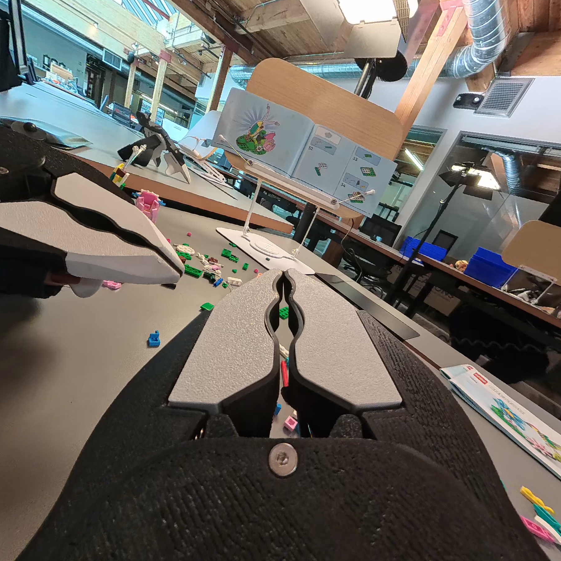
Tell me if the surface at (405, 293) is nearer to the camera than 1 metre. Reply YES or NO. NO.
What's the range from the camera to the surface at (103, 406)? 0.15 metres.
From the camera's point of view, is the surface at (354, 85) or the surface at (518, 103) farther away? The surface at (354, 85).
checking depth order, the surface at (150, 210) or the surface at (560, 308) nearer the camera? The surface at (150, 210).
